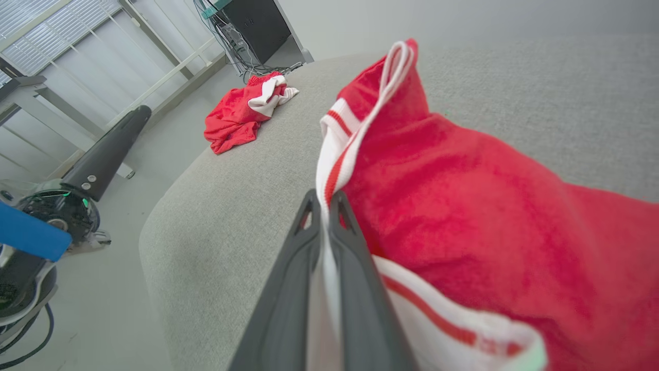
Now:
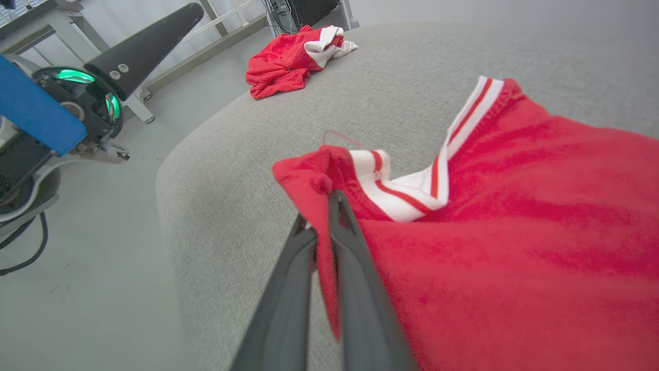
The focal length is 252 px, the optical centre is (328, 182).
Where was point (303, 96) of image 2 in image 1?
[255, 147]
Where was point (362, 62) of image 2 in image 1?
[302, 107]
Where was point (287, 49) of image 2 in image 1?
[238, 102]
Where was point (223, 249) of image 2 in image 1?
[199, 306]
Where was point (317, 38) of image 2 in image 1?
[259, 93]
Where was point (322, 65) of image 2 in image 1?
[269, 114]
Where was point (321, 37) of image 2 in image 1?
[262, 91]
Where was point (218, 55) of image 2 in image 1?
[187, 98]
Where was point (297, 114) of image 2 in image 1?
[251, 167]
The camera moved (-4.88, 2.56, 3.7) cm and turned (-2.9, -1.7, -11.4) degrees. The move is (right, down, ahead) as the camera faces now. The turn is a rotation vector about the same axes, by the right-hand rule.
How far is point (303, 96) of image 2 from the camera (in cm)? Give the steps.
Same point in image 1: (255, 147)
Lens distortion: small
Without the rotation = (255, 147) rotated by (2.9, 1.7, 11.4) degrees = (272, 121)
Disparity in x = 272 − 303 = -31 px
Pixels from centre = 272 − 328 = -56 px
Depth = (focal length × move right − pixels from centre × move ahead) / disparity = (252 × (-4.88) − (-56) × 3.7) / (-31) = (-1229.76 − (-207.2)) / (-31) = -1022.56 / (-31) = 33.0 cm
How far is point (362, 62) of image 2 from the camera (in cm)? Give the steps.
Same point in image 1: (302, 107)
Lens distortion: small
Without the rotation = (302, 107) rotated by (2.9, 1.7, 11.4) degrees = (326, 90)
Disparity in x = 326 − 362 = -36 px
Pixels from centre = 326 − 328 = -2 px
Depth = (focal length × move right − pixels from centre × move ahead) / disparity = (252 × (-4.88) − (-2) × 3.7) / (-36) = (-1229.76 − (-7.4)) / (-36) = -1222.36 / (-36) = 34.0 cm
